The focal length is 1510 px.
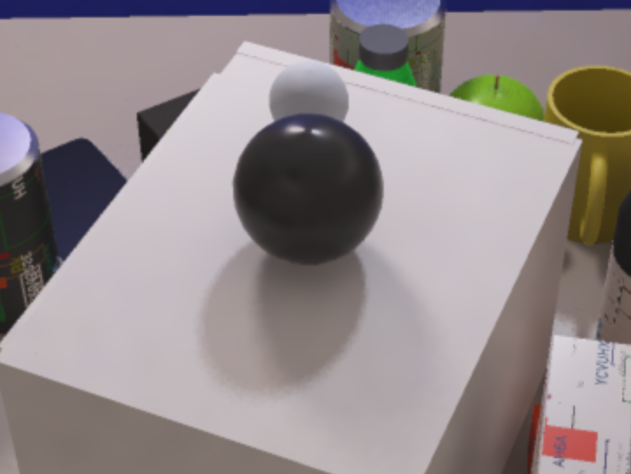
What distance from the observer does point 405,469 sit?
0.615 meters

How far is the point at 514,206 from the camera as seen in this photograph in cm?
73.0

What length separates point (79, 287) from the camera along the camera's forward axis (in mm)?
691

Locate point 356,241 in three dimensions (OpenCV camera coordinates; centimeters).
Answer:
(1.8, 0.2, 67.5)

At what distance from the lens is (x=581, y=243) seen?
0.962 meters

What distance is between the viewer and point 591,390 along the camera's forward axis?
645 mm

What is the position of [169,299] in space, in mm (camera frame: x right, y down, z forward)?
(-66, 28, 686)

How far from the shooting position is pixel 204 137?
767mm

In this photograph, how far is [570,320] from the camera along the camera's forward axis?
91.3 cm

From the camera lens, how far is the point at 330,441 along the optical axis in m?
0.626
